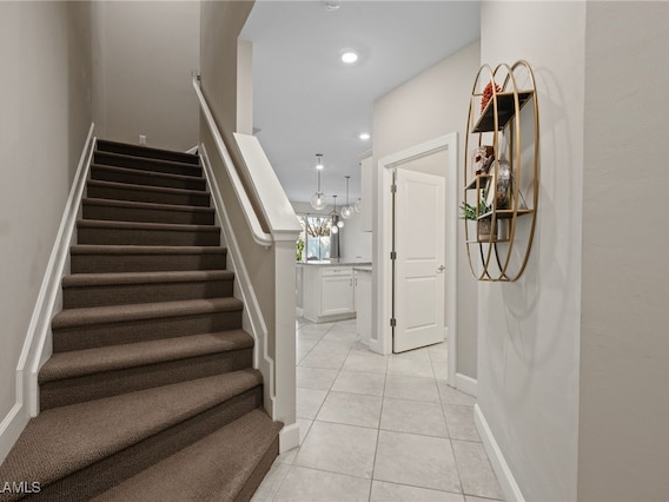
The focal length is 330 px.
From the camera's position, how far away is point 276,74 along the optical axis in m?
3.10

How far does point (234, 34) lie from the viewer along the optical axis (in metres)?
2.61

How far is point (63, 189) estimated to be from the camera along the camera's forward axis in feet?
6.84

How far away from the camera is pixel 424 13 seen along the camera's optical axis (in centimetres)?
220

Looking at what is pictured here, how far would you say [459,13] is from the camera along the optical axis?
2.20 metres

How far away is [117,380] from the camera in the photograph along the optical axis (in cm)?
159

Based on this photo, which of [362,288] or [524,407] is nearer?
[524,407]

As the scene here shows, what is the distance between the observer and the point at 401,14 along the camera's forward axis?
2.21 m

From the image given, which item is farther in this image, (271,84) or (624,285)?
(271,84)

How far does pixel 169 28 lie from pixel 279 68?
3109 millimetres

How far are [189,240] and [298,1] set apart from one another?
74.4 inches

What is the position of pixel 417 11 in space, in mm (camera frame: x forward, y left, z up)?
(2174, -551, 1587)

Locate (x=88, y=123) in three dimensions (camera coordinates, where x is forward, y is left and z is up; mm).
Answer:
(3059, 2268, 1181)

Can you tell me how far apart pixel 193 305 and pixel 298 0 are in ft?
6.78

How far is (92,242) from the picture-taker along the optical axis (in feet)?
7.71

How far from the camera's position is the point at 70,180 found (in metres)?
2.28

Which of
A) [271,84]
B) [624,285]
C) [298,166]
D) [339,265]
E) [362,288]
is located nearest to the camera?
[624,285]

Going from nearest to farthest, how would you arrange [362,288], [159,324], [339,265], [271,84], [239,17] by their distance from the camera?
[159,324]
[239,17]
[271,84]
[362,288]
[339,265]

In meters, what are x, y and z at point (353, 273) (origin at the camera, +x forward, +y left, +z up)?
(5.45, -0.33, -0.38)

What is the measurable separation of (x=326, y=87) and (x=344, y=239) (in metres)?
8.15

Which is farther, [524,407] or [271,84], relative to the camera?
[271,84]

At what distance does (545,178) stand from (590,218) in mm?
305

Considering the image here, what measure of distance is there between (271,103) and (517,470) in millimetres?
3818
